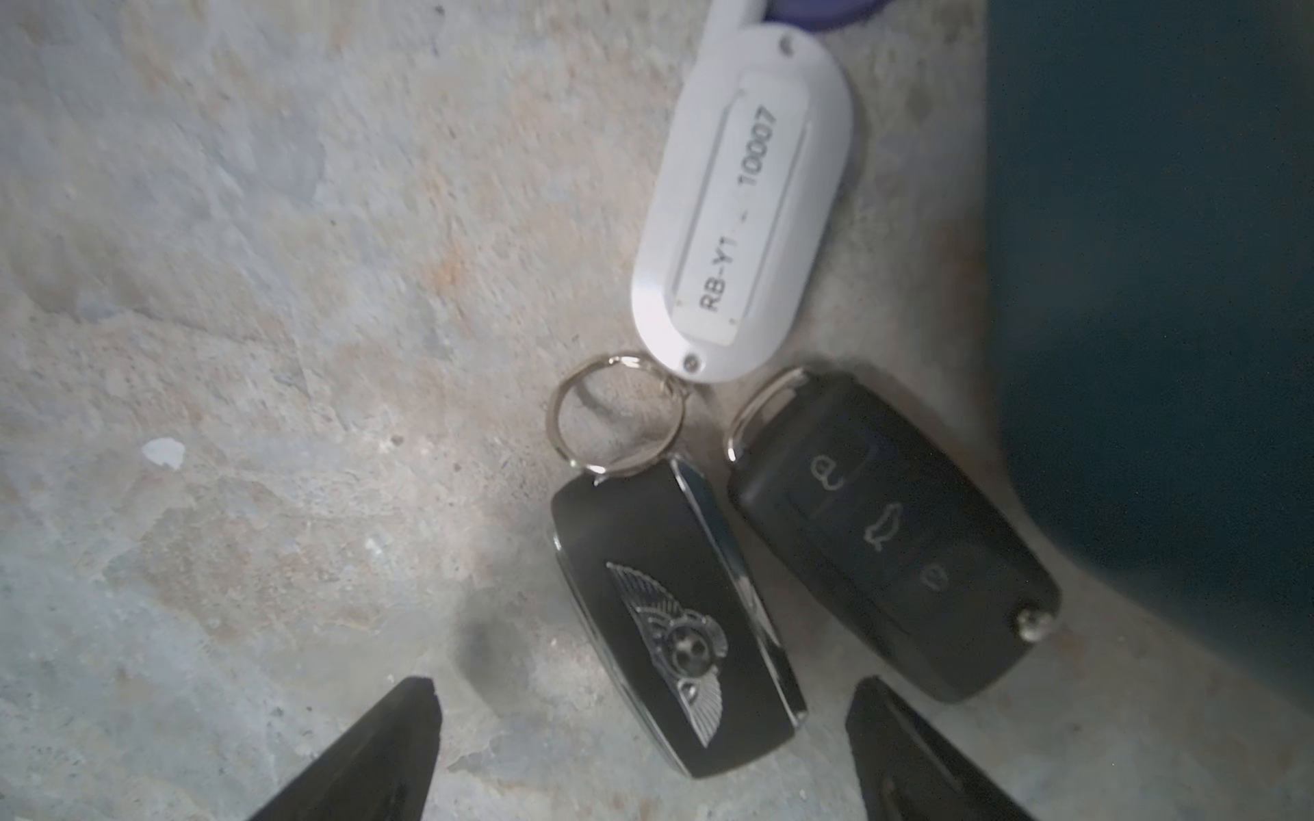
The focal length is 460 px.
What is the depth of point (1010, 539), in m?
0.08
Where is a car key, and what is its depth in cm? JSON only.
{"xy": [864, 508], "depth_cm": 8.5}
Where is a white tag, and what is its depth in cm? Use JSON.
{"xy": [768, 109], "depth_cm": 8.0}
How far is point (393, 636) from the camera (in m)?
0.11
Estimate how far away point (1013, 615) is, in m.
0.09
